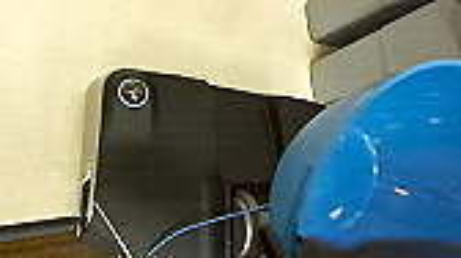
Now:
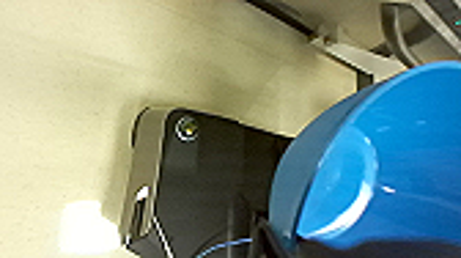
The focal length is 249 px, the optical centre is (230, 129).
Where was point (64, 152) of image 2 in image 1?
[13, 141]
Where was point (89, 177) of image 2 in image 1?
[47, 166]
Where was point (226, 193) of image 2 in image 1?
[193, 167]
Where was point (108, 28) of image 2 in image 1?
out of view
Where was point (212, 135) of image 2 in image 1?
[170, 99]
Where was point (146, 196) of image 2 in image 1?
[90, 177]
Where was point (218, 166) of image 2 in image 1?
[180, 135]
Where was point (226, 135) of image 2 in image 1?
[189, 98]
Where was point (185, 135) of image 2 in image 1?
[131, 101]
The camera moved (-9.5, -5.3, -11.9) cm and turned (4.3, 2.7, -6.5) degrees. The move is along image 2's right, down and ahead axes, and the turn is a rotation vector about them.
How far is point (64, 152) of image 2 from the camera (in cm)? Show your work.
Same point in image 1: (13, 141)
Lens distortion: small
With the camera's turn undone = (13, 141) rotated by (-4.3, -2.7, 6.5) degrees = (-10, 134)
Parallax in x = -10 - 64 = -74 px
Pixels from centre = -10 - 230 = -240 px
Depth = (focal length * move right - pixels from centre * move ahead) / parallax = (249 * (-9.5) - (-240) * (-11.9)) / (-74) = (-2365.5 - 2856) / (-74) = -5221.5 / (-74) = 70.6 cm
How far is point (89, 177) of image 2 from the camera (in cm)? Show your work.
Same point in image 1: (47, 166)
Lens distortion: small
With the camera's turn undone = (47, 166) rotated by (-4.3, -2.7, 6.5) degrees = (22, 164)
Parallax in x = 22 - 89 = -67 px
Pixels from centre = 22 - 230 = -208 px
Depth = (focal length * move right - pixels from centre * move ahead) / parallax = (249 * (-9.5) - (-208) * (-11.9)) / (-67) = (-2365.5 - 2475.2) / (-67) = -4840.7 / (-67) = 72.2 cm
